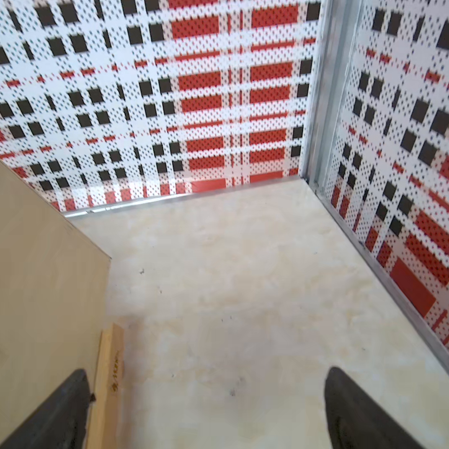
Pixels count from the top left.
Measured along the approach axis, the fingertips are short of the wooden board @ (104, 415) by 7.6 cm.
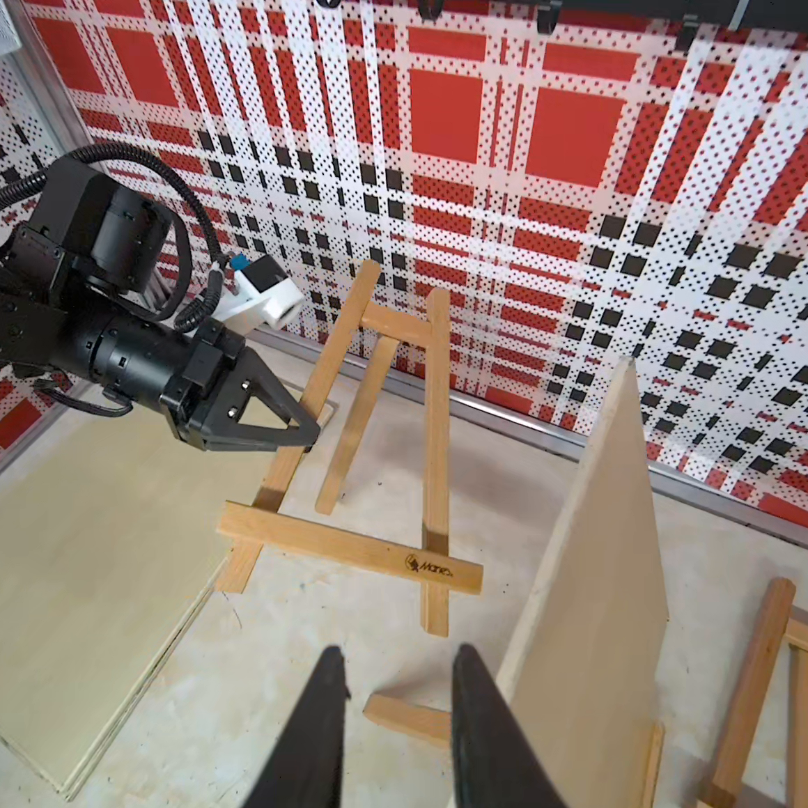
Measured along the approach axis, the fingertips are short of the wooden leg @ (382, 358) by 36.1 cm.
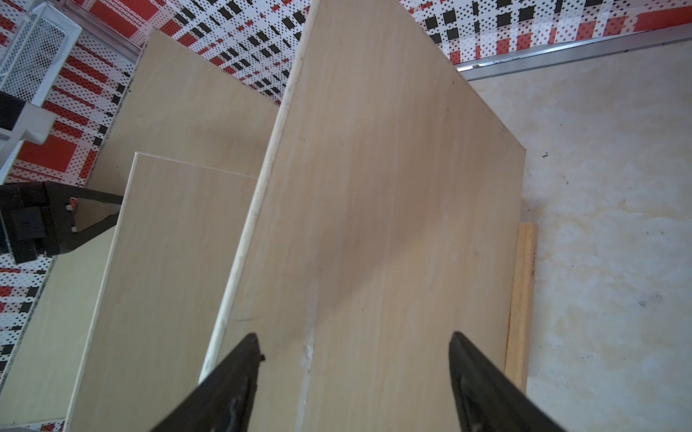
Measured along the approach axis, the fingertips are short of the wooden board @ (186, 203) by 17.7 cm.
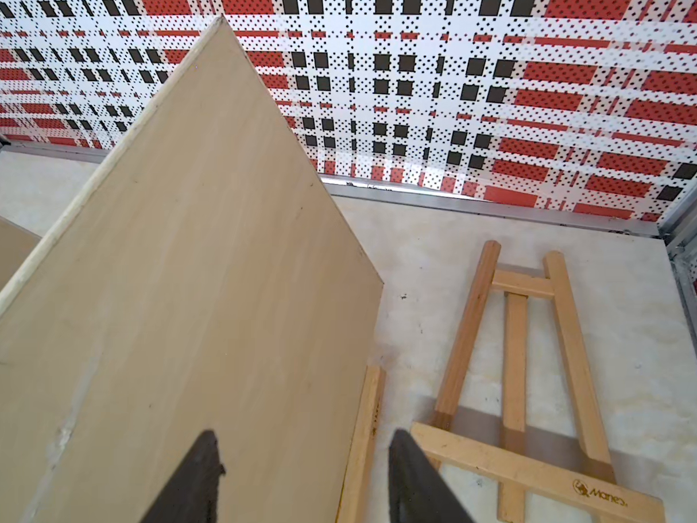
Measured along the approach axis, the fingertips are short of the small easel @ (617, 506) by 12.2 cm.
